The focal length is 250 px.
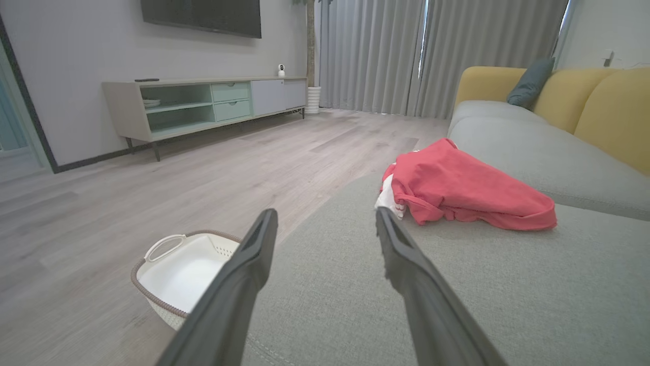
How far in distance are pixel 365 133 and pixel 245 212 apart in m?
1.791

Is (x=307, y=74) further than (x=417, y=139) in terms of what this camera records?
Yes

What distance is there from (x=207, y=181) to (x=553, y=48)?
3.933 metres

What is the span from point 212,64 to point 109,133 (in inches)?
42.12

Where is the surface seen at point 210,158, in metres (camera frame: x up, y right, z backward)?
(0.253, -0.814, -1.758)

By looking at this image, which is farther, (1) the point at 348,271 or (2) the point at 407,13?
(2) the point at 407,13

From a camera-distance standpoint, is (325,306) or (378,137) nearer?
(325,306)

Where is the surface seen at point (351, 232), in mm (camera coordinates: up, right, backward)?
(-57, 39, -369)

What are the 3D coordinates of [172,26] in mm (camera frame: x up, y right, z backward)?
(1294, -1179, -1856)

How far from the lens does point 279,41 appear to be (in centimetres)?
298.9

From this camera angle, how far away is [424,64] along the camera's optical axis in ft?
11.098

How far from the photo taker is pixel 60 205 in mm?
1132

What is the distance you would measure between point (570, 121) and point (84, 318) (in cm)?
229.5

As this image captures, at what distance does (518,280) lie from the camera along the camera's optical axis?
0.271 m

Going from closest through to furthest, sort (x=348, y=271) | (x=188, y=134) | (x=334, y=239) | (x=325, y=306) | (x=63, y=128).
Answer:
(x=325, y=306)
(x=348, y=271)
(x=334, y=239)
(x=63, y=128)
(x=188, y=134)

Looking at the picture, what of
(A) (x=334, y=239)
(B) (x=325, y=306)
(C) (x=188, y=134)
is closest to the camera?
(B) (x=325, y=306)

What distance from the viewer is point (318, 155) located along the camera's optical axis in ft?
6.165

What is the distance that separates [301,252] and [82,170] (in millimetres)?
1952

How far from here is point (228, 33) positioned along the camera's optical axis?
2242mm

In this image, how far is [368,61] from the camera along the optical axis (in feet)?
12.002

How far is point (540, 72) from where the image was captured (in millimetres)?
1906

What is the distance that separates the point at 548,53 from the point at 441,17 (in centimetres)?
133.2

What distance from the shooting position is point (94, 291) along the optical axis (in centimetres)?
69.8
